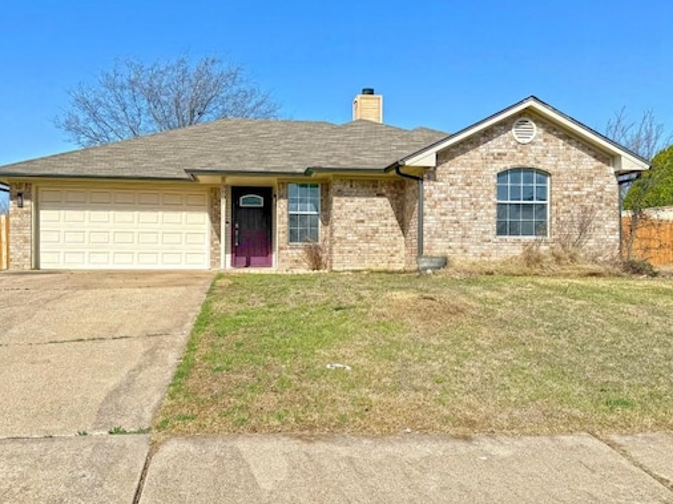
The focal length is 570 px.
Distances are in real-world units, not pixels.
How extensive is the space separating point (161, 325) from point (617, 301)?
7.35m

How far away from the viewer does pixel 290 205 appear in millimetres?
15681

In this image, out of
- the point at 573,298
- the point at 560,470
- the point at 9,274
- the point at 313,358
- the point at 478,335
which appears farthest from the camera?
the point at 9,274

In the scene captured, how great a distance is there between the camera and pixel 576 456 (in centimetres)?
401

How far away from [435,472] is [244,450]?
1289mm

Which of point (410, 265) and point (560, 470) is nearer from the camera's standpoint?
point (560, 470)

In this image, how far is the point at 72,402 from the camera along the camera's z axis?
478 centimetres

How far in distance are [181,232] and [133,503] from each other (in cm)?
1358

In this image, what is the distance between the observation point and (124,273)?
14.3m

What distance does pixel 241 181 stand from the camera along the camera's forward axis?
1597cm

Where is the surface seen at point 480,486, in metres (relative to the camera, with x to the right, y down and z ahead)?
(0.87, 1.42, 3.50)

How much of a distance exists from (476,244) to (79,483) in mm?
11952

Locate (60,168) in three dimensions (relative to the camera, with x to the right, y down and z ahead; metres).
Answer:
(-7.49, -2.28, 15.35)

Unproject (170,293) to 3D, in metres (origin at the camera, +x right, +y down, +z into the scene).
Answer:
(-2.92, 0.73, 10.04)

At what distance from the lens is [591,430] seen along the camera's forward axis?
4524 mm

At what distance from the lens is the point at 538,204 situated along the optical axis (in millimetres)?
14423

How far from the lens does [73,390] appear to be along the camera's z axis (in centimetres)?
506

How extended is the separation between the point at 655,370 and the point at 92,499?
5527mm

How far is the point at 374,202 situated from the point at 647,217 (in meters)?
7.85

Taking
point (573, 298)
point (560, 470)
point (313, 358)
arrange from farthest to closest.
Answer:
point (573, 298) > point (313, 358) > point (560, 470)

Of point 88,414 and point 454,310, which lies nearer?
point 88,414

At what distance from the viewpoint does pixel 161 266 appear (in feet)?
52.7

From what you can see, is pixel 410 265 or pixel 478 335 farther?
pixel 410 265
